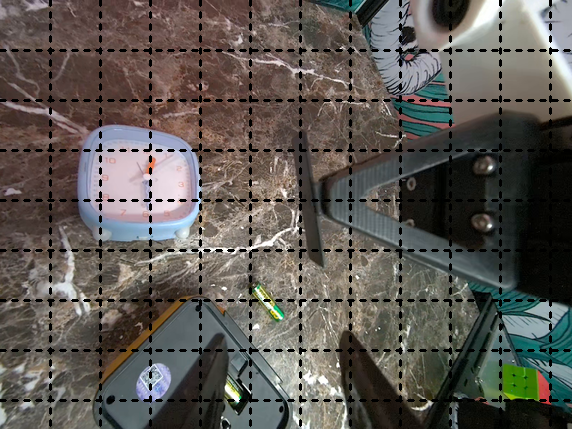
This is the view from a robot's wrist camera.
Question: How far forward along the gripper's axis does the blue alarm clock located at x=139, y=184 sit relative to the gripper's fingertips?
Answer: 13.3 centimeters

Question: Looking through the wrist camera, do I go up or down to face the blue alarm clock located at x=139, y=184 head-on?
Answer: Up

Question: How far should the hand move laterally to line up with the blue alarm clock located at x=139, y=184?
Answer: Left: 12.3 centimeters

